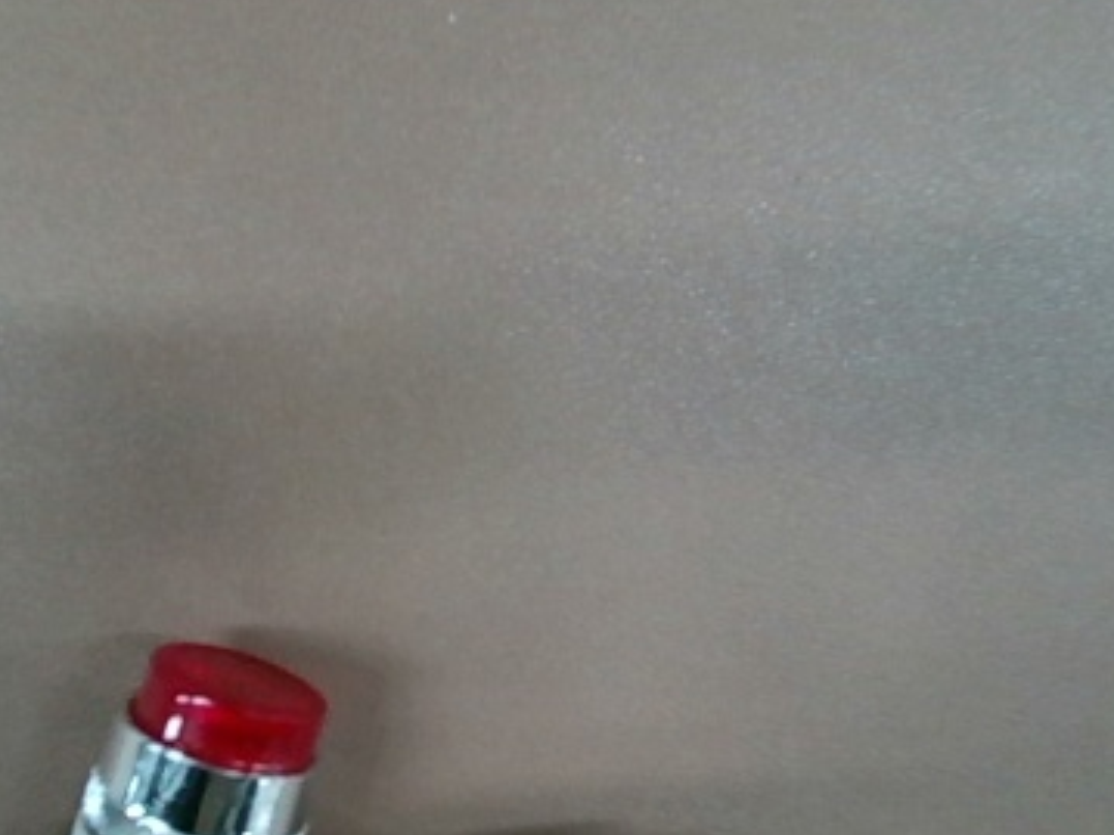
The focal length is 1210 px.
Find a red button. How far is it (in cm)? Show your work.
Location: (221, 706)
Edge pixels: (145, 676), (315, 744)
Size in the image = sqrt((315 - 145)^2 + (744 - 676)^2) = 183 px
Actual size ≈ 2.3 cm
Depth = focal length * actual size / size in the image = 1210 * 2.3 / 183 = 15.2 cm
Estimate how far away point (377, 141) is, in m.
0.157
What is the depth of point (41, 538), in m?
0.160
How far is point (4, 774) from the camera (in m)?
0.163
